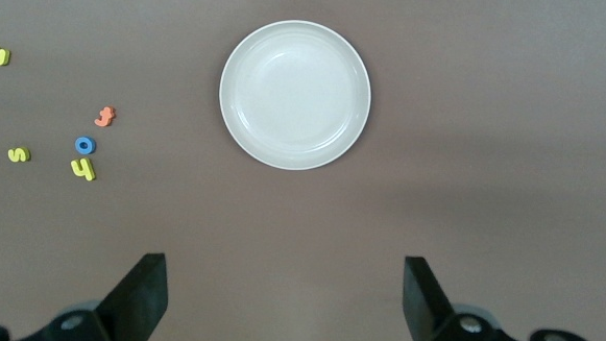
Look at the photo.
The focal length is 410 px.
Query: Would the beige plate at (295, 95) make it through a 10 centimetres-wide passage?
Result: no
